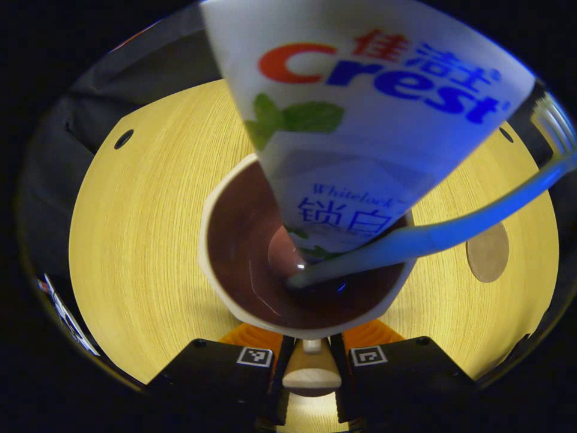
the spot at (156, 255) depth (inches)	8.3
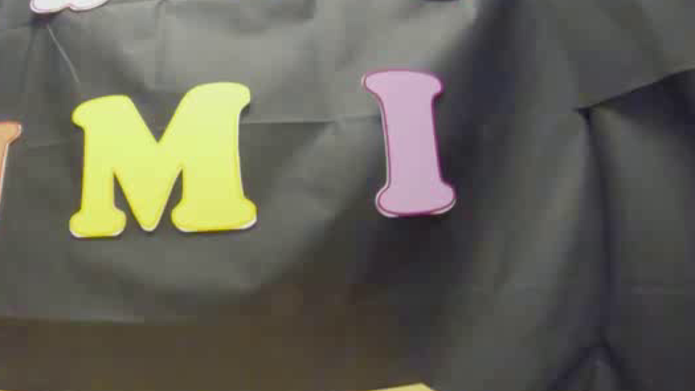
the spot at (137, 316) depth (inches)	25.9
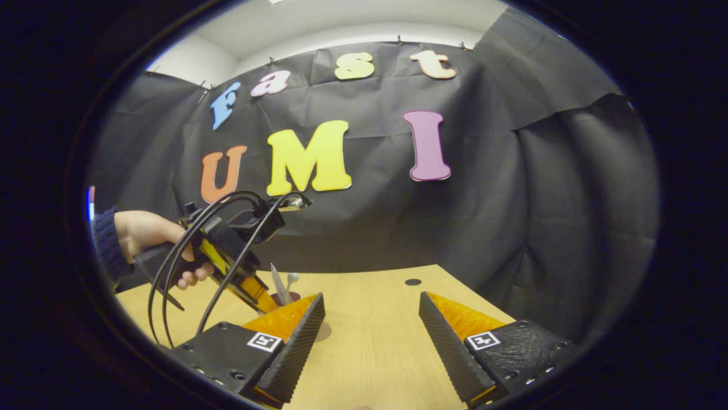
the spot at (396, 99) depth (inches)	27.1
